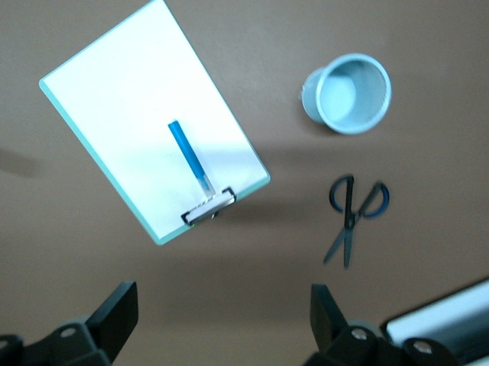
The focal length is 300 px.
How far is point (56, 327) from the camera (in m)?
0.536
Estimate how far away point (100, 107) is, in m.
0.441
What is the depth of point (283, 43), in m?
0.423
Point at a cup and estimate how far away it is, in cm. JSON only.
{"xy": [345, 95], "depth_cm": 43.4}
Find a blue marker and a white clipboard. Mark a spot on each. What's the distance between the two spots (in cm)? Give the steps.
Blue marker: at (187, 152), depth ≈ 44.5 cm
White clipboard: at (140, 79), depth ≈ 43.2 cm
Gap in the image plane ≈ 12.5 cm
Depth gap = 44.5 - 43.2 = 1.3 cm
Total distance = sqrt(gap in the image plane^2 + depth gap^2) = sqrt(12.5^2 + 1.3^2) = 12.6 cm
